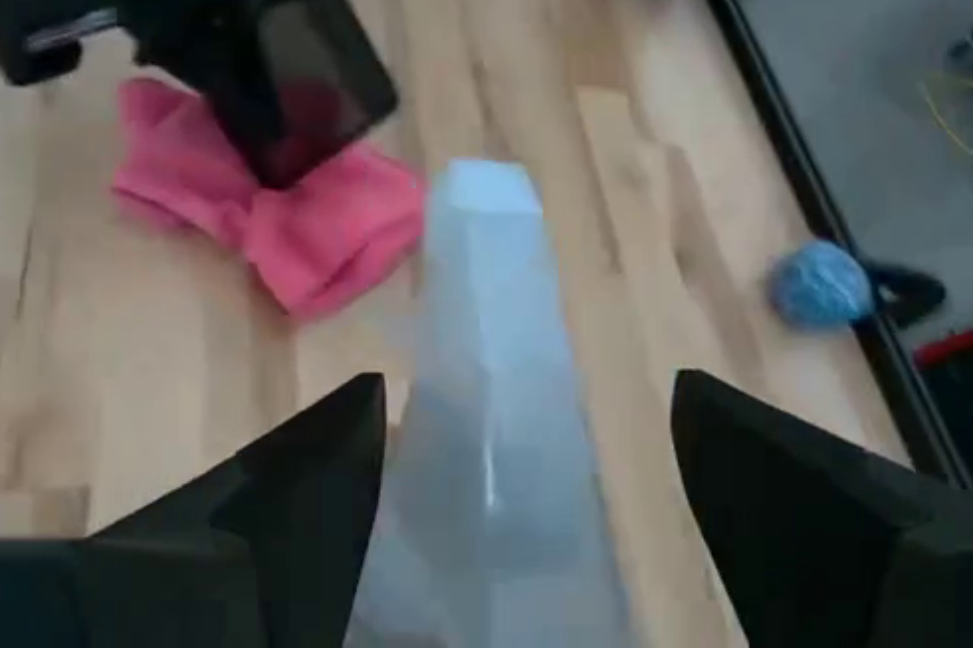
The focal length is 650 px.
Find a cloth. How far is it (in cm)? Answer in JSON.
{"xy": [327, 232], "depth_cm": 36.4}
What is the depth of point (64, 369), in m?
0.312
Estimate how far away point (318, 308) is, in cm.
36.3
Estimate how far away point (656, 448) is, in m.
0.392
